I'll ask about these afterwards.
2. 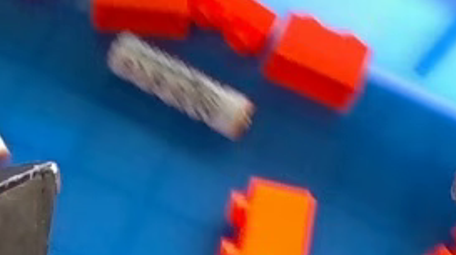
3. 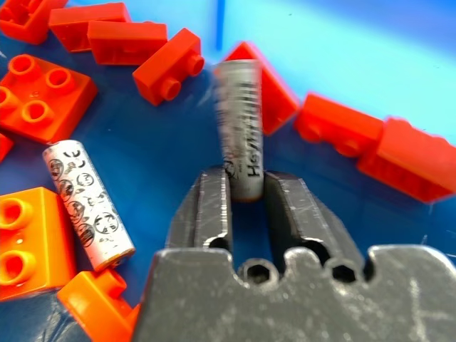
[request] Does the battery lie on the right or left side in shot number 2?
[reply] left
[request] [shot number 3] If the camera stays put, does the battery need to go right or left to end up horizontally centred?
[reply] right
